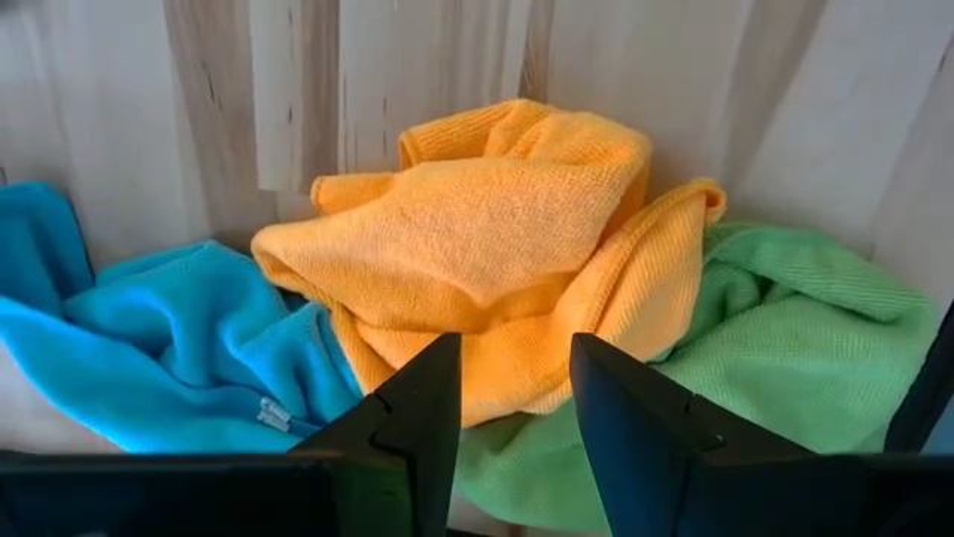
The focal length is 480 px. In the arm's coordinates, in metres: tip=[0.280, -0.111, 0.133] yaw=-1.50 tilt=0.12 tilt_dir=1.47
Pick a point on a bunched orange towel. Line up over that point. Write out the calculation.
Bunched orange towel: at (477, 254)
Where the gripper would land: (533, 248)
Error right in the picture ≈ -0.023 m
Error up in the picture ≈ -0.004 m
Picture right, in the arm's axes = (cos(yaw), sin(yaw)) = (cos(-1.50), sin(-1.50)) = (0.071, -0.997)
Picture up, in the arm's axes = (-sin(yaw), cos(yaw)) = (0.997, 0.071)
Move = error right × picture right + error up × picture up = -0.023 × (0.071, -0.997) + (-0.004) × (0.997, 0.071) = (-0.006, 0.023) m
Goal = tip + move = (0.280, -0.111) + (-0.006, 0.023) = (0.274, -0.088) m
Length of the move = √((-0.006)² + 0.023²) = 0.024 m
Lined up before the move (within 0.02 m)? 0.024 ≥ 0.02, so no
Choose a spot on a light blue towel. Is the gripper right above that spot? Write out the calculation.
Light blue towel: at (166, 336)
Where the gripper would land: (533, 248)
Error right in the picture ≈ -0.200 m
Error up in the picture ≈ -0.064 m
Picture right, in the arm's axes = (cos(yaw), sin(yaw)) = (cos(-1.50), sin(-1.50)) = (0.071, -0.997)
Picture up, in the arm's axes = (-sin(yaw), cos(yaw)) = (0.997, 0.071)
Move = error right × picture right + error up × picture up = -0.200 × (0.071, -0.997) + (-0.064) × (0.997, 0.071) = (-0.078, 0.195) m
Goal = tip + move = (0.280, -0.111) + (-0.078, 0.195) = (0.202, 0.084) m
Length of the move = √((-0.078)² + 0.195²) = 0.210 m
Lined up (within 0.02 m)? 0.210 ≥ 0.02, so no
